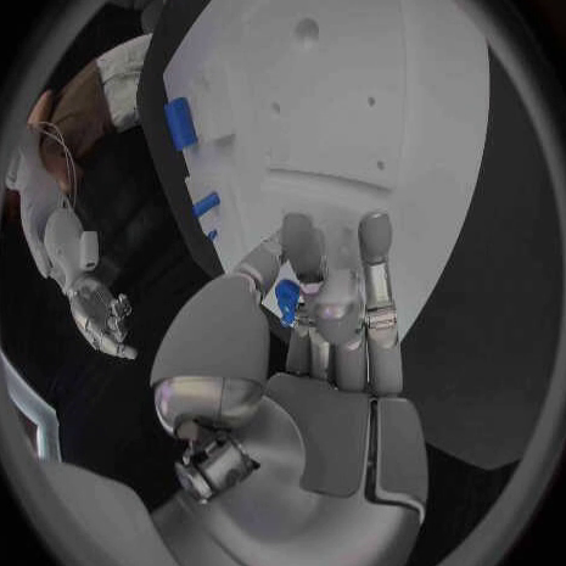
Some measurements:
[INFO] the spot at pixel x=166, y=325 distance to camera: 80.5 cm
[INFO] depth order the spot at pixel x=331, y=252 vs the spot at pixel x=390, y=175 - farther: the spot at pixel x=331, y=252
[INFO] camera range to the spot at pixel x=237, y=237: 23.3 cm
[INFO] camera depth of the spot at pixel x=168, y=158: 30.2 cm
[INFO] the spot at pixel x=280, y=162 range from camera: 12.4 cm
